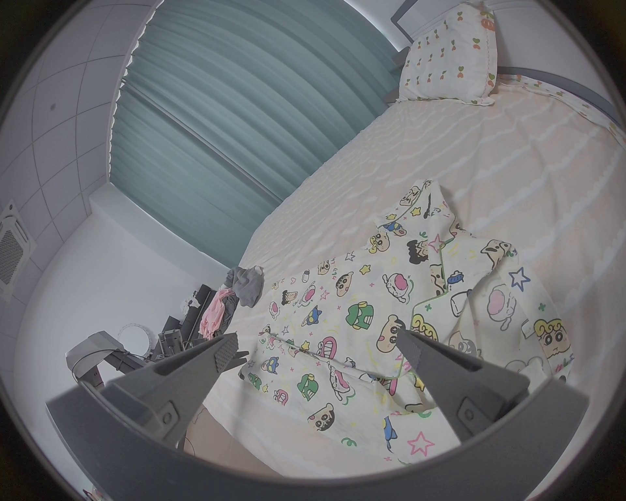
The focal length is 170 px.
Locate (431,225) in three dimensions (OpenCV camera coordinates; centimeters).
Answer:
(15.5, -3.3, 19.2)

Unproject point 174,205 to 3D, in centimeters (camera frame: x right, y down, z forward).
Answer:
(-180.4, -59.0, 178.2)

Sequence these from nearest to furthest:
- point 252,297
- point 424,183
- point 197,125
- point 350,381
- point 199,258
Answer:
point 350,381 → point 424,183 → point 252,297 → point 197,125 → point 199,258

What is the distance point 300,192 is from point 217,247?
1.781 m

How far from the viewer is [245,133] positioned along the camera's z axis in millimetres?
1253

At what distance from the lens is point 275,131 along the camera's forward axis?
1.244m

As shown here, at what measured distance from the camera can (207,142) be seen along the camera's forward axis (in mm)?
1289

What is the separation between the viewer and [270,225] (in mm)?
1245

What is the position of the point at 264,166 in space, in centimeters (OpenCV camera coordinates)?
(-45.9, -79.9, 147.5)

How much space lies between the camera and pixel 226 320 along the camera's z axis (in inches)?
29.19

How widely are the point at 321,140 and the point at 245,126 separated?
68.1 centimetres

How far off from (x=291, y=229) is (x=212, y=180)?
1401 mm

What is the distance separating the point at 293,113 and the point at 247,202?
3.340ft

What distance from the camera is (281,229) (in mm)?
939

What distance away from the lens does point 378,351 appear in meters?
0.199

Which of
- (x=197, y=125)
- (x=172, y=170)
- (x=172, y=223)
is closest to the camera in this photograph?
(x=197, y=125)

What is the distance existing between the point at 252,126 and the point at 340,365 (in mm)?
1687

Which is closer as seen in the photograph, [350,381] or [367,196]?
[350,381]

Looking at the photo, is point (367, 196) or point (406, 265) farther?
point (367, 196)

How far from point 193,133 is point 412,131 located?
182.2cm

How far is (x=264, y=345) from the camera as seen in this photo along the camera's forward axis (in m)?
0.387

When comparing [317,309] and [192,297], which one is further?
[192,297]

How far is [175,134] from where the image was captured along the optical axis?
118.6 cm
